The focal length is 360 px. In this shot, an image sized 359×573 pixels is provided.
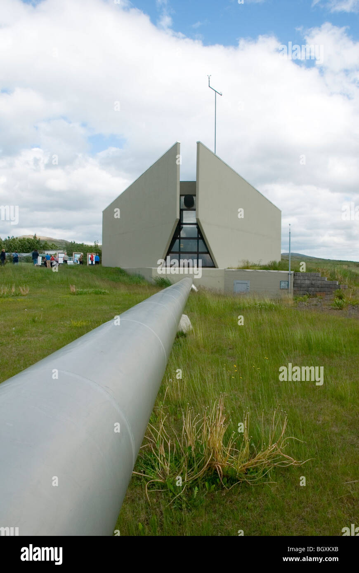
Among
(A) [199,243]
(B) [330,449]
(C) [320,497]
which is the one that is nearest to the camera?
(C) [320,497]

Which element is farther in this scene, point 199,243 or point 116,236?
point 116,236

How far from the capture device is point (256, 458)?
109 inches

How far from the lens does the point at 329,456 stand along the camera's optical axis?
300 cm

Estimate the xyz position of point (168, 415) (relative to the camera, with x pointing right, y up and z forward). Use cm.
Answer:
(-11, -136, 381)

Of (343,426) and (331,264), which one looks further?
(331,264)

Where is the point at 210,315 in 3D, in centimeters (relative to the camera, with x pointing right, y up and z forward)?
(87, -81, 1006)

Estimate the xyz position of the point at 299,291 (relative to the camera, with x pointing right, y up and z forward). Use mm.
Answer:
(5697, -244, 17141)

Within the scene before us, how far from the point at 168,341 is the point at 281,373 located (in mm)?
1931

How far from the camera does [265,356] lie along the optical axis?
19.7 feet

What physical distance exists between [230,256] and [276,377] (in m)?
16.6

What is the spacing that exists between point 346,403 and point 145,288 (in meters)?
13.8

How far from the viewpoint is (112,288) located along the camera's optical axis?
18.0 meters

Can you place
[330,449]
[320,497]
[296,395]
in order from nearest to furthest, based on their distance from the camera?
[320,497]
[330,449]
[296,395]

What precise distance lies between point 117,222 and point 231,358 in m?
24.5

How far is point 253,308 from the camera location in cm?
1134

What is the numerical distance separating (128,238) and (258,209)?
30.8 ft

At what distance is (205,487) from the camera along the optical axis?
2676 millimetres

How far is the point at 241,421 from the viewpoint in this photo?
11.7ft

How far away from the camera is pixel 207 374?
16.4 ft

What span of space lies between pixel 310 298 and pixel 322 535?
14874mm

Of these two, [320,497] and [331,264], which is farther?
[331,264]
